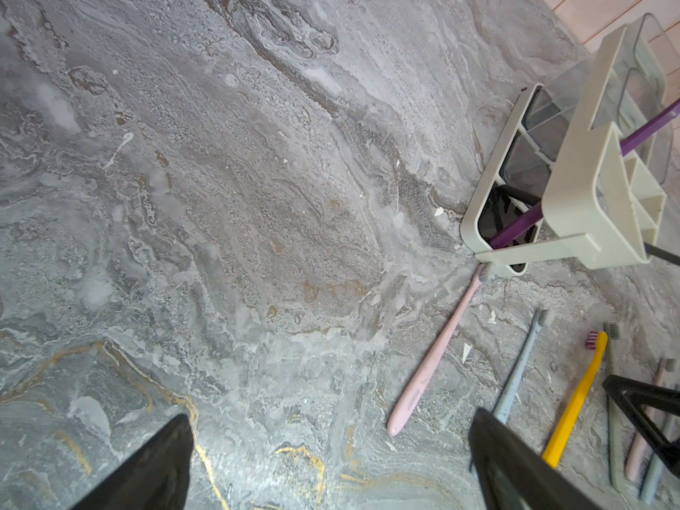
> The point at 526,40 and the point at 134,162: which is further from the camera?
point at 526,40
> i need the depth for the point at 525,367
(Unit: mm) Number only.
311
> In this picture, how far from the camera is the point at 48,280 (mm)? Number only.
164
